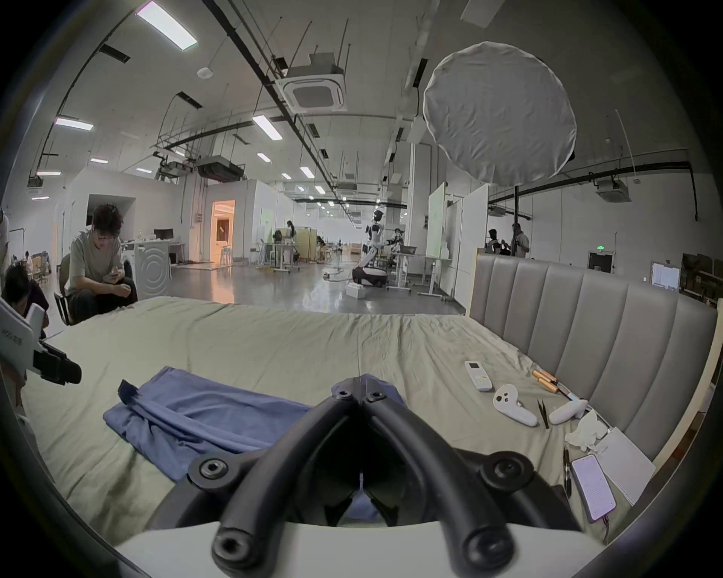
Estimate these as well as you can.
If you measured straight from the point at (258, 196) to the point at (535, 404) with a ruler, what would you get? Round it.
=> Around 7.8 m.
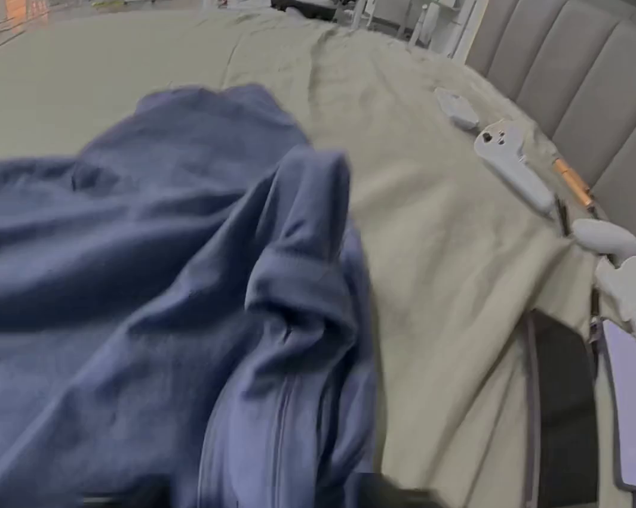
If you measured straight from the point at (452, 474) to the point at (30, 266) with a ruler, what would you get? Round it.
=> Around 0.3 m.
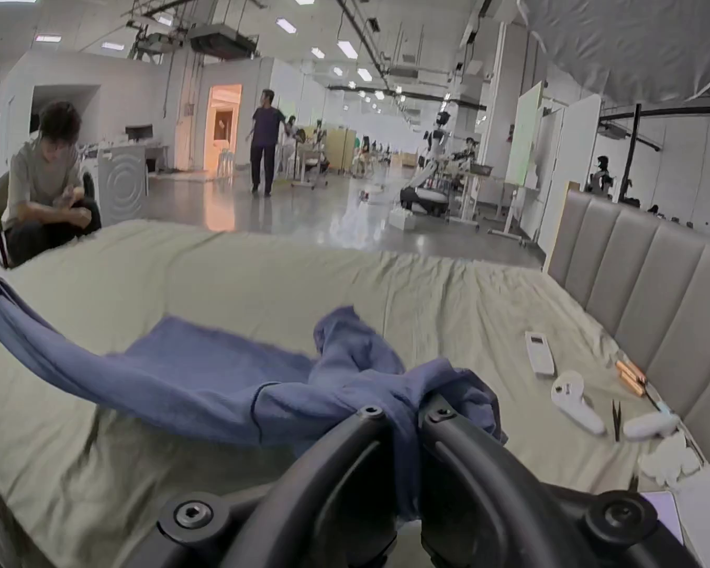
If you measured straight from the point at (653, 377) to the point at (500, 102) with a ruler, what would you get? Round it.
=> Around 5.8 m.
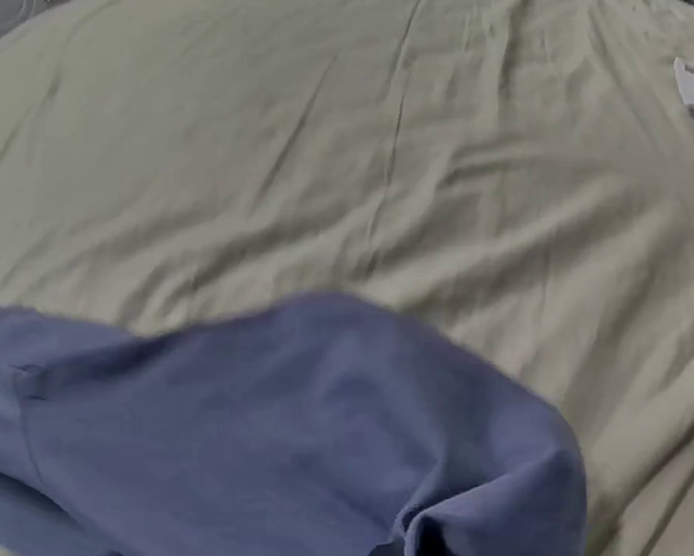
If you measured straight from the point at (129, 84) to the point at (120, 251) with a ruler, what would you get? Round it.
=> Around 0.3 m.
